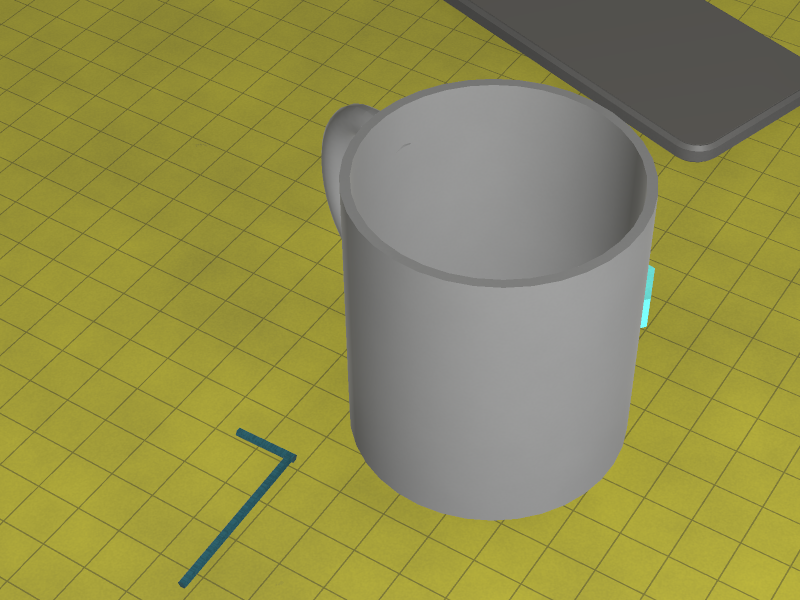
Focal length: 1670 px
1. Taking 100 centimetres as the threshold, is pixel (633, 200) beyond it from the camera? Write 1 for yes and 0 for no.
0
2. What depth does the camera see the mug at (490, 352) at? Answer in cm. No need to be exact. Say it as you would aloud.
forty-five centimetres
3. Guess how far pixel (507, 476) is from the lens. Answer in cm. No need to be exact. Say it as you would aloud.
forty-nine centimetres
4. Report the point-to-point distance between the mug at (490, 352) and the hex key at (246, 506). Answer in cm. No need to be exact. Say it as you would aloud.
ten centimetres
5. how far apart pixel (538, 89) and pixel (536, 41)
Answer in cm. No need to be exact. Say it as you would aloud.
seventeen centimetres
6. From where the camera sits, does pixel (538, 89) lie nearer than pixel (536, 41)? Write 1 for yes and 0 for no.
1
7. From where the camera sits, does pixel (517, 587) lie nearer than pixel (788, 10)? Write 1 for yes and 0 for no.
1
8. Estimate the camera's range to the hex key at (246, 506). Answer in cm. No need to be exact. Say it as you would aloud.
fifty-one centimetres
